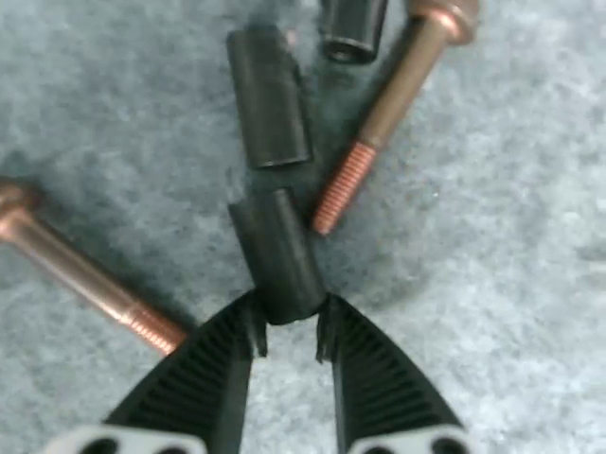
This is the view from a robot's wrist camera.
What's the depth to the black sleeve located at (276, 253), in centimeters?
10.6 cm.
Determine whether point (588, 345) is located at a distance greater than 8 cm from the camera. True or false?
True.
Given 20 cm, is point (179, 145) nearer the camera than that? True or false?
True.
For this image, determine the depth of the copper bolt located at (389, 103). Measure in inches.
4.4 in.
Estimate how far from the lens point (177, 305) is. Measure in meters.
0.119 m.
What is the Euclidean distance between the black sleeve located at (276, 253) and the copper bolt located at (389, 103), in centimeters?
4.9 cm.
